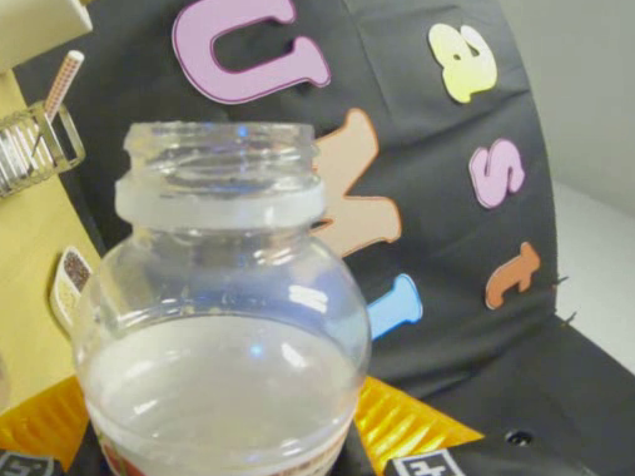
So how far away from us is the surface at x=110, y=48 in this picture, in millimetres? 642 mm.
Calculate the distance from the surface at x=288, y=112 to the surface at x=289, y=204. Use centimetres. 79.5 cm.
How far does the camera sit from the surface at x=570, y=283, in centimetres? 142.2 cm.
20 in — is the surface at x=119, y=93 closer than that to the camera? Nope.
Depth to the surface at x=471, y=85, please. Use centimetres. 102.9 cm.
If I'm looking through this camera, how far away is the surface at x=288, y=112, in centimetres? 81.6 cm.
